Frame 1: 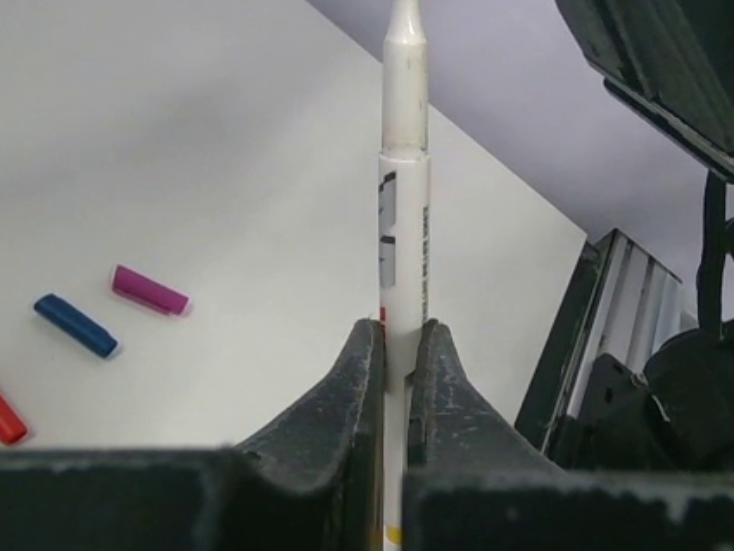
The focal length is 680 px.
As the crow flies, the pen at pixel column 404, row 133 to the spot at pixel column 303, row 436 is 5.9 cm.
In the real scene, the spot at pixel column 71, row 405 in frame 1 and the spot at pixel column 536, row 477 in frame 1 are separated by 34.0 cm, point to point.
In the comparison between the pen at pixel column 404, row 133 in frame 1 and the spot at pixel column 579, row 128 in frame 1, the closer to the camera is the pen at pixel column 404, row 133 in frame 1.
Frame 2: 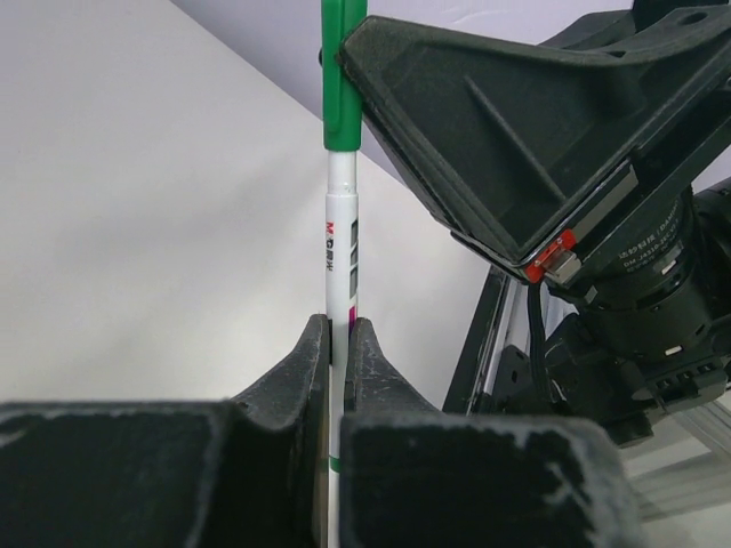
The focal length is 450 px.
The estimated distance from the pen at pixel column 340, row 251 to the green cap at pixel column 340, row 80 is 4.7 cm.
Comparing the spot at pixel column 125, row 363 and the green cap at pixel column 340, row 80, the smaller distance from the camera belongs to the green cap at pixel column 340, row 80.
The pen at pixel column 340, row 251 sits 13.4 cm from the camera.
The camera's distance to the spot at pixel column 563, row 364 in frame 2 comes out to 34.0 cm.
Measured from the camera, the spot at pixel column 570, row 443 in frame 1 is 46.9 cm away.
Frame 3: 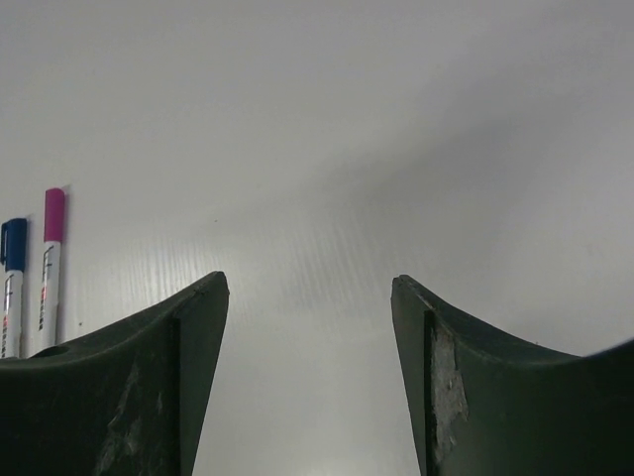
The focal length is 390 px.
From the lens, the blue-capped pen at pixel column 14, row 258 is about 28.4 cm away.
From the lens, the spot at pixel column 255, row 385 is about 23.5 cm away.
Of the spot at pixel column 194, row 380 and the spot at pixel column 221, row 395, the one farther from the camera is the spot at pixel column 221, row 395.
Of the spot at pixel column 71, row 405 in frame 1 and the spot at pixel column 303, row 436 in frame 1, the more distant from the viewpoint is the spot at pixel column 71, row 405 in frame 1.
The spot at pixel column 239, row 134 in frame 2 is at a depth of 49.9 cm.
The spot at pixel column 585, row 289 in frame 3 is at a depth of 21.4 cm.
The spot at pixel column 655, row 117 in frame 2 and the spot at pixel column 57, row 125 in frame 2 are 43.6 cm apart.
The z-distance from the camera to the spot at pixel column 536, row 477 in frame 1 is 3.4 cm.
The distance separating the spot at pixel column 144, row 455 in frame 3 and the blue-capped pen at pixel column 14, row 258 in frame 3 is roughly 27.9 cm.
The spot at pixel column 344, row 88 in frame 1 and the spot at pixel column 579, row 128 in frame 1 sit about 23.3 cm from each other.
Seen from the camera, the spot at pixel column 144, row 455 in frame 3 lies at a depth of 8.3 cm.
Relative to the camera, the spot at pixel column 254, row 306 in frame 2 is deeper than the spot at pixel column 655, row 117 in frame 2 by 23.7 cm.
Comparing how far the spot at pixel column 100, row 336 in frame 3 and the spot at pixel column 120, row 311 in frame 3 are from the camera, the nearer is the spot at pixel column 100, row 336 in frame 3.
